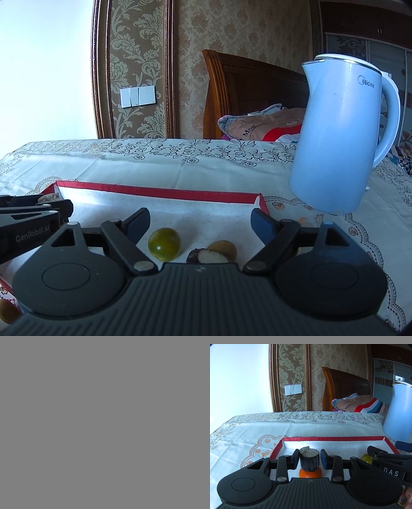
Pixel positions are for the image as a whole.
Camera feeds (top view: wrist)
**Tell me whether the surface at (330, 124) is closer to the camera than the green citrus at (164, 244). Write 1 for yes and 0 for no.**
0

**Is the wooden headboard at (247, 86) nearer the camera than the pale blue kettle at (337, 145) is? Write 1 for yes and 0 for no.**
0

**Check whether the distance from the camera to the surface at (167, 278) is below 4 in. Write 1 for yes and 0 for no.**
1

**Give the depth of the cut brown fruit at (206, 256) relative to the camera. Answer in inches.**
Looks like 5.6 in.

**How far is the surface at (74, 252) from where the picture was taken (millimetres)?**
I'd estimate 54 mm.

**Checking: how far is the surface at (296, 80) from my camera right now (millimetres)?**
The camera is 1729 mm from the surface at (296, 80).

